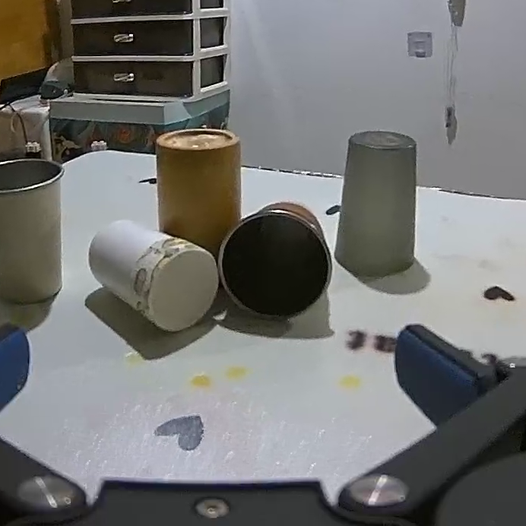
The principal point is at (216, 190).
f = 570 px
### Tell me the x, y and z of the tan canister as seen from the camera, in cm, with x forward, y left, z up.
44.0, 1.4, 2.3

